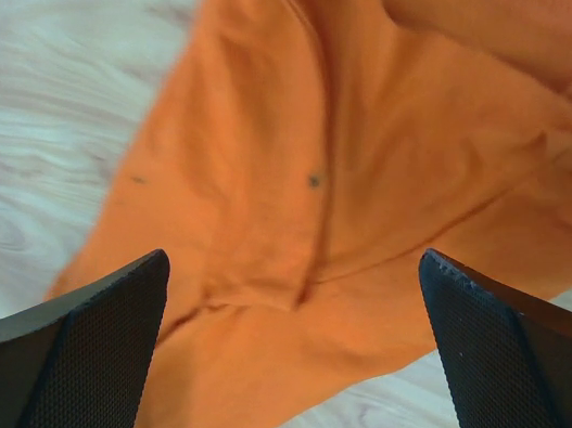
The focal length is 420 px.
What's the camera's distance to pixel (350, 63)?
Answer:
Approx. 18.5 centimeters
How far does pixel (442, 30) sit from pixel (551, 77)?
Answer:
Approx. 4.5 centimeters
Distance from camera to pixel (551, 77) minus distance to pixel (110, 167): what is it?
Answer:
Approx. -15.8 centimeters
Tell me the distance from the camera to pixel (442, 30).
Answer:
Approx. 16.7 centimeters
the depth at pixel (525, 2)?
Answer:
Approx. 15.0 centimeters
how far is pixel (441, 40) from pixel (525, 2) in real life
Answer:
Approx. 3.2 centimeters
